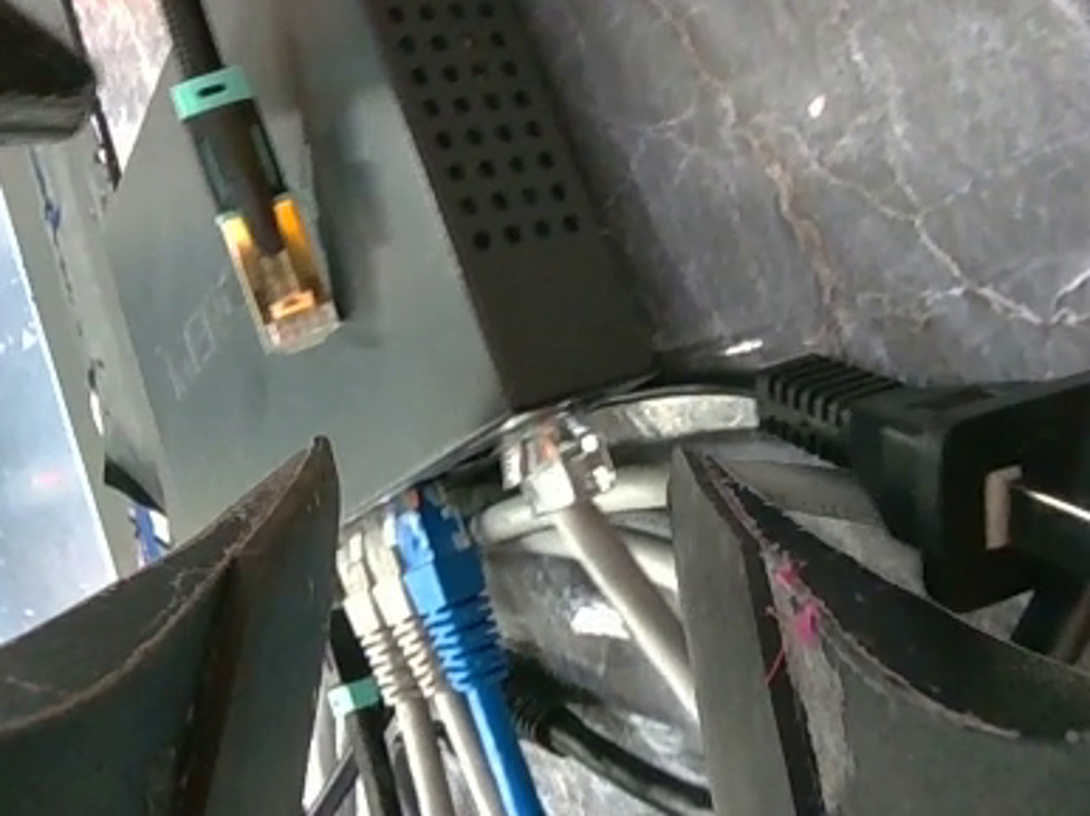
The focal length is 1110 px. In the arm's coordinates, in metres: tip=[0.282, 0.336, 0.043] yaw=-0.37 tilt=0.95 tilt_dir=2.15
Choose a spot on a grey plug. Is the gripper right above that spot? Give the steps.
Grey plug: pixel (569, 472)
Going straight down, the gripper lands at: (544, 464)
Gap right in the picture ≈ 0.005 m
Gap up in the picture ≈ 0.001 m
Picture right, in the arm's axes = (cos(yaw), sin(yaw)) = (cos(-0.37), sin(-0.37)) = (0.932, -0.362)
Picture up, in the arm's axes = (-sin(yaw), cos(yaw)) = (0.362, 0.932)
Move = gap right × picture right + gap up × picture up = 0.005 × (0.932, -0.362) + 0.001 × (0.362, 0.932) = (0.005, -0.001) m
New position = tip + move = (0.282, 0.336) + (0.005, -0.001) = (0.287, 0.335) m
Distance to move = √(0.005² + (-0.001)²) = 0.005 m
Lined up (within 0.02 m)? 0.005 < 0.02, so yes
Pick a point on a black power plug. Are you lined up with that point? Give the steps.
Black power plug: pixel (978, 478)
Going straight down, the gripper lands at: (544, 464)
Gap right in the picture ≈ 0.059 m
Gap up in the picture ≈ 0.021 m
Picture right, in the arm's axes = (cos(yaw), sin(yaw)) = (cos(-0.37), sin(-0.37)) = (0.932, -0.362)
Picture up, in the arm's axes = (-sin(yaw), cos(yaw)) = (0.362, 0.932)
Move = gap right × picture right + gap up × picture up = 0.059 × (0.932, -0.362) + 0.021 × (0.362, 0.932) = (0.063, -0.002) m
New position = tip + move = (0.282, 0.336) + (0.063, -0.002) = (0.345, 0.334) m
Distance to move = √(0.063² + (-0.002)²) = 0.063 m
Lined up (within 0.02 m)? 0.063 ≥ 0.02, so no
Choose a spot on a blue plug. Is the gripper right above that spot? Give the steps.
Blue plug: pixel (444, 583)
Going straight down, the gripper lands at: (544, 464)
Gap right in the picture ≈ -0.027 m
Gap up in the picture ≈ -0.034 m
Picture right, in the arm's axes = (cos(yaw), sin(yaw)) = (cos(-0.37), sin(-0.37)) = (0.932, -0.362)
Picture up, in the arm's axes = (-sin(yaw), cos(yaw)) = (0.362, 0.932)
Move = gap right × picture right + gap up × picture up = -0.027 × (0.932, -0.362) + (-0.034) × (0.362, 0.932) = (-0.037, -0.022) m
New position = tip + move = (0.282, 0.336) + (-0.037, -0.022) = (0.245, 0.314) m
Distance to move = √((-0.037)² + (-0.022)²) = 0.043 m
Lined up (within 0.02 m)? 0.043 ≥ 0.02, so no
